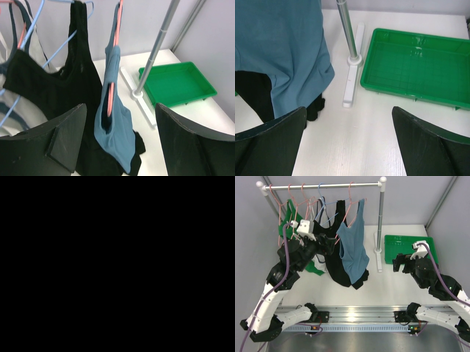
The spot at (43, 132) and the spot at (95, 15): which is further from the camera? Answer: My answer is the spot at (95, 15).
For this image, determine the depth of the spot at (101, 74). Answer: I'd estimate 30.3 in.
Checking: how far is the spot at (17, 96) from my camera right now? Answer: That's 8.7 in.
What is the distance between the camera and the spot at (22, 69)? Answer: 7.8 in, roughly.
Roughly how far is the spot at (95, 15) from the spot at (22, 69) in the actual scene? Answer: Looks like 20.0 in.
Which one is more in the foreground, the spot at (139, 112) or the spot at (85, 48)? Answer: The spot at (85, 48), by the look of it.
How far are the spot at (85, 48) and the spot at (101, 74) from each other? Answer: Just about 14.6 in.
